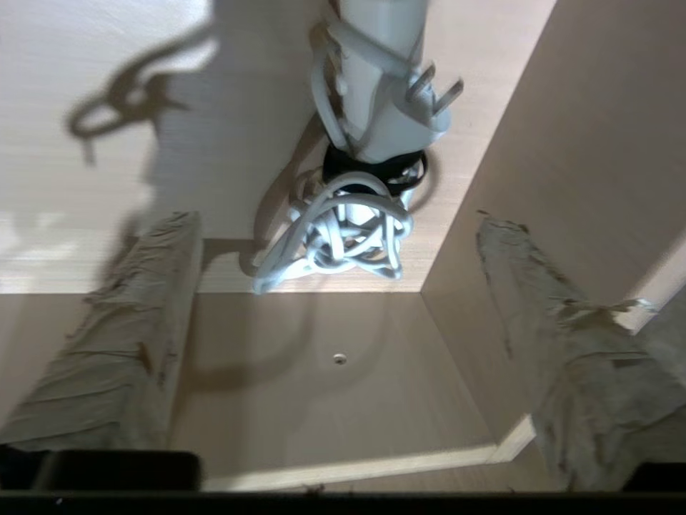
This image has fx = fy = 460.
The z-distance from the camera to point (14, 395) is 216 mm.
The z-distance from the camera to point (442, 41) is 210 mm.
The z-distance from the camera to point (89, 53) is 176 mm.
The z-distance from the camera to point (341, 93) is 187 mm.
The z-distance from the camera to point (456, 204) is 281 mm.
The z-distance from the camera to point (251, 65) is 197 mm.
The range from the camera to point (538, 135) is 221 mm.
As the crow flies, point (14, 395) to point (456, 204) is 262 mm.
